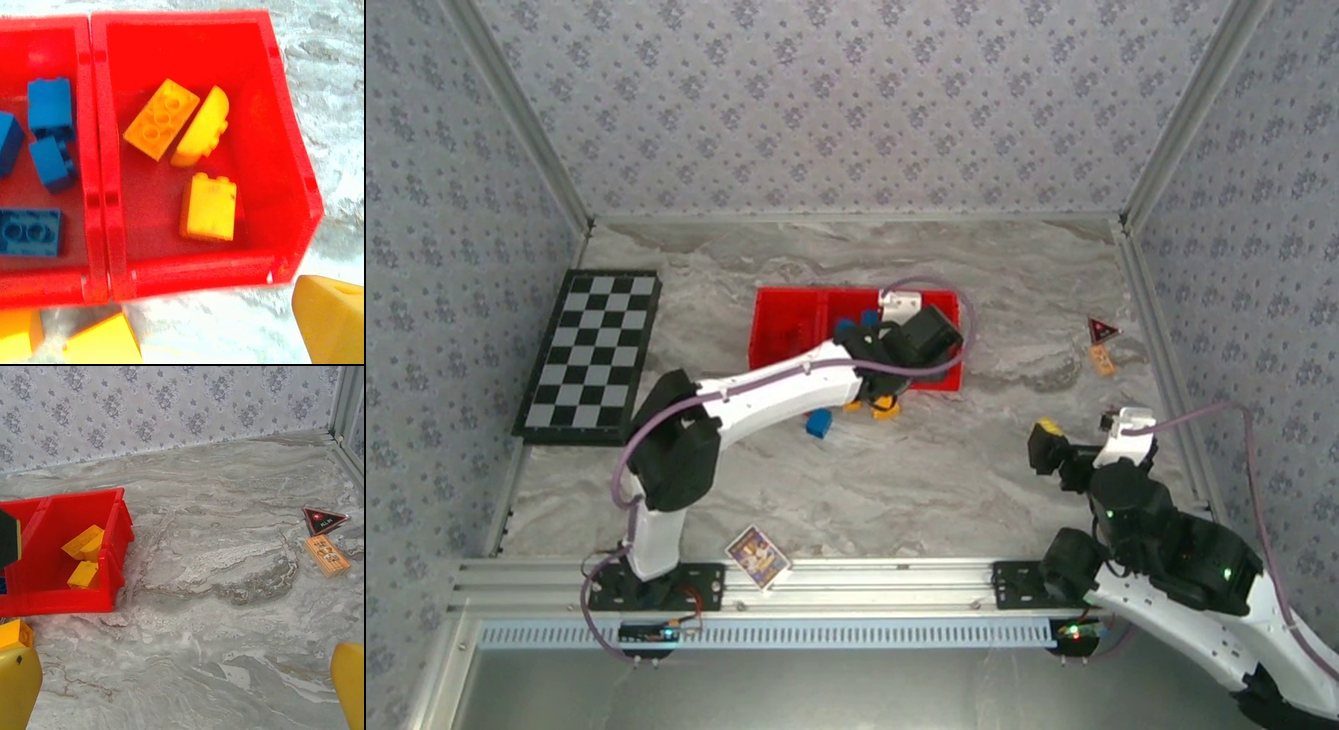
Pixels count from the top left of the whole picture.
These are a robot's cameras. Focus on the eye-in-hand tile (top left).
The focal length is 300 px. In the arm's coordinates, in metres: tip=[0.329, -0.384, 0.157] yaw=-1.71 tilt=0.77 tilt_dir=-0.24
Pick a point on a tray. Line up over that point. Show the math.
Tray: pixel (98, 227)
Spot straight below the gripper: (128, 287)
Offset right in the picture ≈ -0.017 m
Offset up in the picture ≈ 0.029 m
Picture right, in the arm's axes = (cos(yaw), sin(yaw)) = (cos(-1.71), sin(-1.71)) = (-0.139, -0.990)
Picture up, in the arm's axes = (-sin(yaw), cos(yaw)) = (0.990, -0.139)
Move = offset right · picture right + offset up · picture up = -0.017 · (-0.139, -0.990) + 0.029 · (0.990, -0.139) = (0.031, 0.013) m
Goal = tip + move = (0.329, -0.384) + (0.031, 0.013) = (0.360, -0.371) m
Distance to move = √(0.031² + 0.013²) = 0.034 m
Lined up to begin with (within 0.02 m)? 0.034 ≥ 0.02, so no
